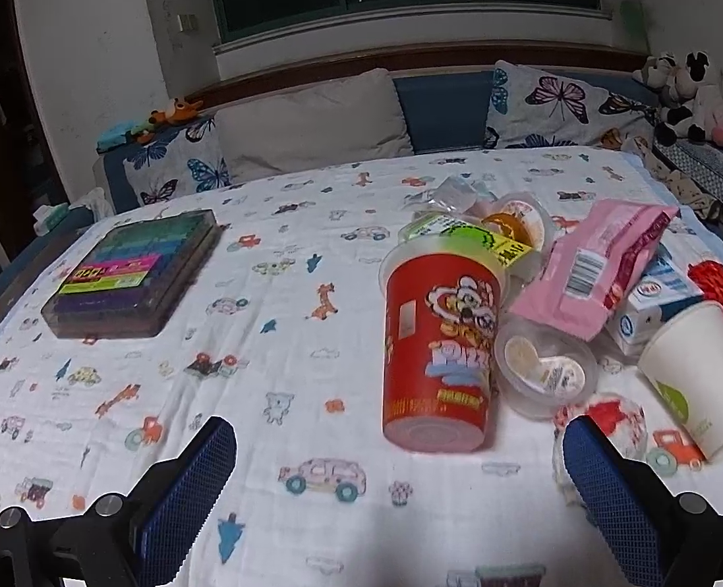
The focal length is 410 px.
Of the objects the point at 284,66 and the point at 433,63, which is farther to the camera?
the point at 284,66

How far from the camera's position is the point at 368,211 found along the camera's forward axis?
0.496 metres

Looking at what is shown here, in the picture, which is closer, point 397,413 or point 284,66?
point 397,413

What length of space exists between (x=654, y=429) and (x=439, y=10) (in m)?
2.027

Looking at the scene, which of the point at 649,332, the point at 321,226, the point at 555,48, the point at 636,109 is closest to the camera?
the point at 649,332

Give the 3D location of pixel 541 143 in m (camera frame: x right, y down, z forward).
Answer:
(0.546, -0.470, 1.106)

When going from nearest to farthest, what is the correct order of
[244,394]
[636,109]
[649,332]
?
1. [649,332]
2. [244,394]
3. [636,109]

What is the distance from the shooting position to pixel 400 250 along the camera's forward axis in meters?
0.262

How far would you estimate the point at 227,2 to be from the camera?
1.717m

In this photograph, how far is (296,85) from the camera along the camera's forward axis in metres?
1.475

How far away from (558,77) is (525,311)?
3.952 feet

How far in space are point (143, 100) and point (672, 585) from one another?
1.865 m

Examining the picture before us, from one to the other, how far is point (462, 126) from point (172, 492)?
53.26 inches

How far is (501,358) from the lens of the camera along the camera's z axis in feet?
0.712

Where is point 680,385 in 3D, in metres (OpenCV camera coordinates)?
(0.186, 0.053, 0.179)

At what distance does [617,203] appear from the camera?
0.230m

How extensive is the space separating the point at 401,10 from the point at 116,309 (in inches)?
75.70

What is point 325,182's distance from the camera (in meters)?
0.605

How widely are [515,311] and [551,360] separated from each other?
0.140 feet

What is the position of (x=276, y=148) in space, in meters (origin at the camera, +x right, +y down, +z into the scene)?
(-0.267, -0.446, 1.182)

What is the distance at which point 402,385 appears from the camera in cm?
20.5

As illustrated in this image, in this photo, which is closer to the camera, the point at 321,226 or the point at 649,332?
the point at 649,332

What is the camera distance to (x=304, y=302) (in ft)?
1.220
